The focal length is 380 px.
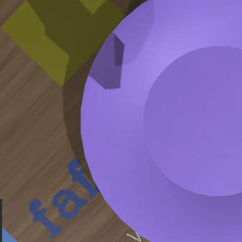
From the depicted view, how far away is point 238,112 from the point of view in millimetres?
230

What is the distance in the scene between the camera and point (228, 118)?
0.230m

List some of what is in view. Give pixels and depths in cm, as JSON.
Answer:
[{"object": "plate", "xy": [220, 118], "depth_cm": 23.1}]

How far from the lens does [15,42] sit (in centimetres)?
24.8

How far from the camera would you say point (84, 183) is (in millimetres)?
247

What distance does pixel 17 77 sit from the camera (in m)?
0.249

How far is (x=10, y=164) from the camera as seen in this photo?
25.2 cm

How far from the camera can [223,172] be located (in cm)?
23.2

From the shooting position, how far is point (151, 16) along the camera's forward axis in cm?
22.3
